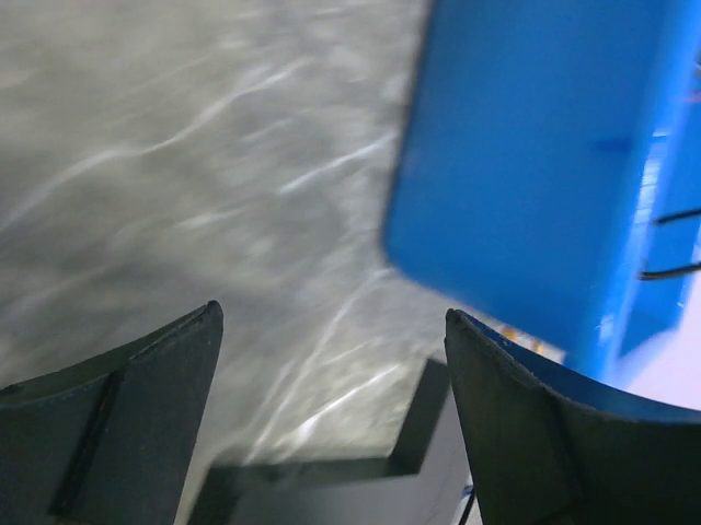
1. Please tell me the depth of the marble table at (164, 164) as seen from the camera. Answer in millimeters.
about 147 mm
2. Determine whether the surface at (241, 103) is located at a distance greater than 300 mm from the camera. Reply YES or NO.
NO
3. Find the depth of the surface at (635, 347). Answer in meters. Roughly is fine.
about 0.31 m
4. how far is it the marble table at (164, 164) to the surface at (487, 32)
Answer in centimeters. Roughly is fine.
about 15 cm
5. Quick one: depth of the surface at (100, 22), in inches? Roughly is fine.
about 5 in
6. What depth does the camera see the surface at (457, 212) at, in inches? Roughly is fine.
about 8 in
